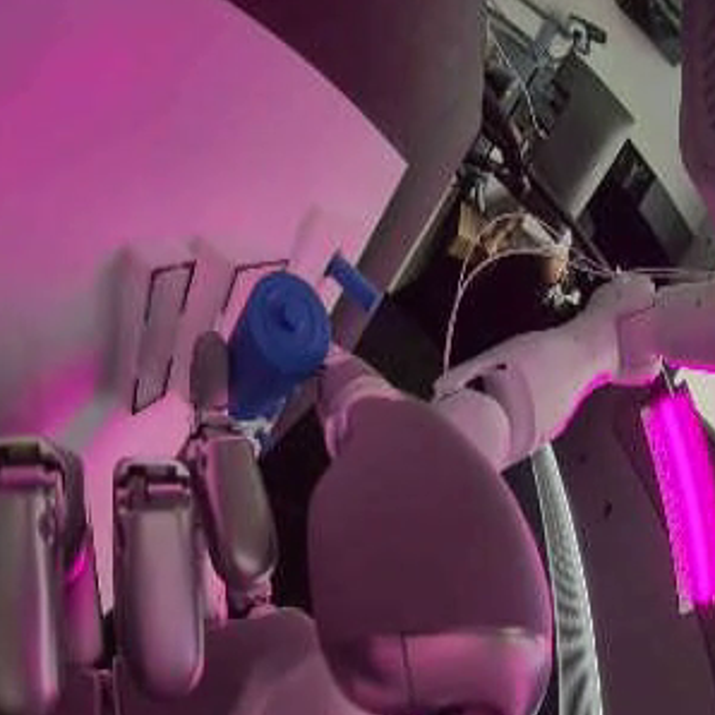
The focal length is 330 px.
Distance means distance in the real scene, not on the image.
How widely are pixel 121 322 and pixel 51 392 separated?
0.102 feet

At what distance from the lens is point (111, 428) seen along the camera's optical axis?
4.40 inches

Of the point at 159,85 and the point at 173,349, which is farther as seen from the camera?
the point at 173,349

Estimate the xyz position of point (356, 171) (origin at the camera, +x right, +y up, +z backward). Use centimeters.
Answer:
(0.3, 9.7, -20.5)

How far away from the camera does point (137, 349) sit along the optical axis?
0.296 feet

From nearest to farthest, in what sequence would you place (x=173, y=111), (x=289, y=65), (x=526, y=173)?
(x=173, y=111), (x=289, y=65), (x=526, y=173)

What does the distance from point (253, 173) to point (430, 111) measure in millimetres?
234

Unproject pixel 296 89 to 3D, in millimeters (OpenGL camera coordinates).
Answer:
(-19, 85, -113)

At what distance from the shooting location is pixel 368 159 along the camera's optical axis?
212 millimetres

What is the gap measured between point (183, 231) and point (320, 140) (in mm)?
81

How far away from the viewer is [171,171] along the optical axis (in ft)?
0.27

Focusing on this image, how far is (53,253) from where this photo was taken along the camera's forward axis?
0.187 ft

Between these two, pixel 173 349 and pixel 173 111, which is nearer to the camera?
pixel 173 111

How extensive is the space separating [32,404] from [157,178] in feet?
0.23

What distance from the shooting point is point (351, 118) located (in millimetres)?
162

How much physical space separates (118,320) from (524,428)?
38.4 cm

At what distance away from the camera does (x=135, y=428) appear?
0.13 meters

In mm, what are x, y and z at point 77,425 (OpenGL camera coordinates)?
(-105, -17, -90)

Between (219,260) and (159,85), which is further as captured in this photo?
(219,260)

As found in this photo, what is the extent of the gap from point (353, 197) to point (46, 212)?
0.20m

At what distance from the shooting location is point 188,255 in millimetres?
95

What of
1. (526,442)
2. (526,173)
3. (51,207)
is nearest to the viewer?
(51,207)

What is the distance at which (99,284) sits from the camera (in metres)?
0.08
